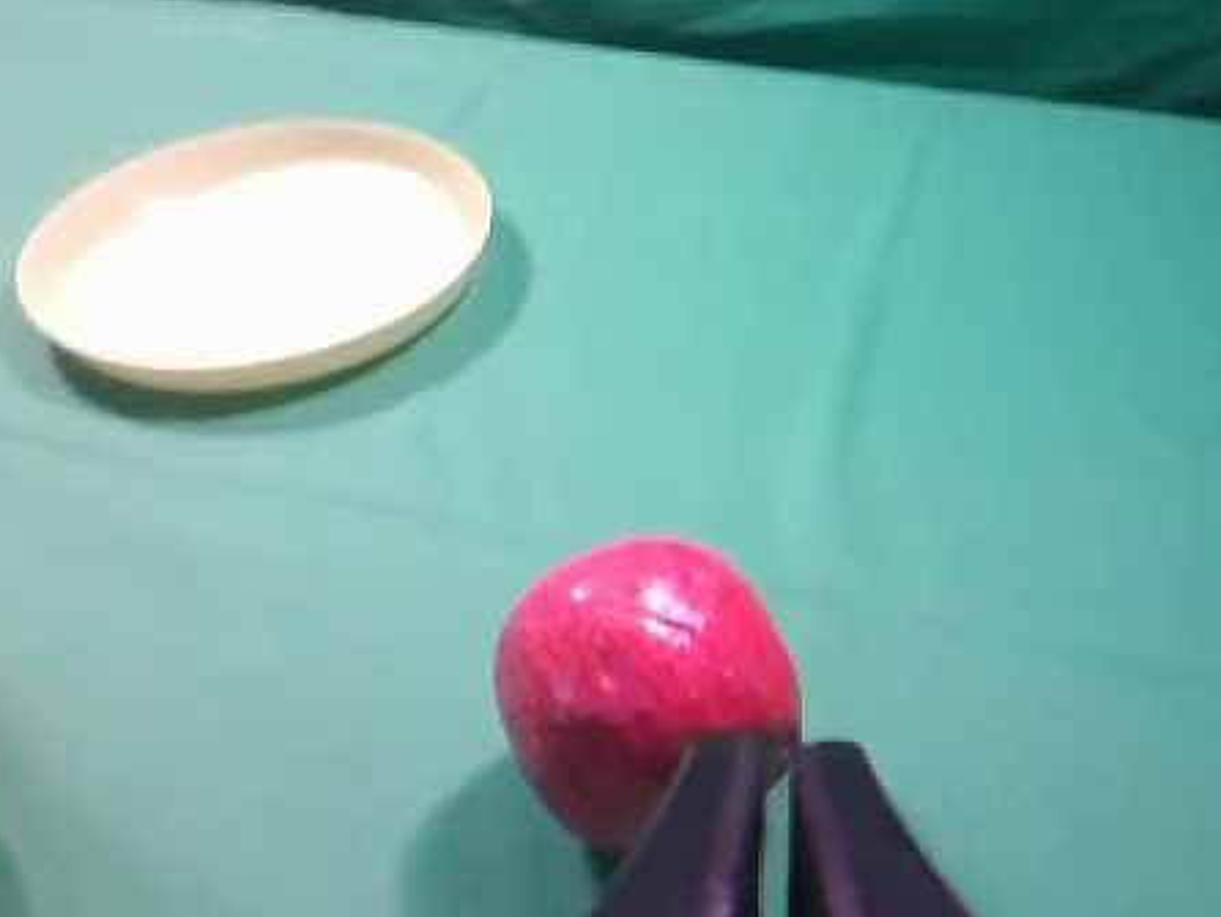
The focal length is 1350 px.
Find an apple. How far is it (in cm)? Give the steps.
Position in the image: (644, 685)
Edges: (520, 758), (756, 593)
Apparent size = √((756 − 520)² + (758 − 593)²) = 288 px
Real size ≈ 7.1 cm
Distance from the camera = focal length × real size ÷ apparent size = 1350 × 7.1 ÷ 288 = 33.3 cm
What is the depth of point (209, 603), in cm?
43.5
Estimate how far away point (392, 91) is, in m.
0.694
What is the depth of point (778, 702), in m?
0.335
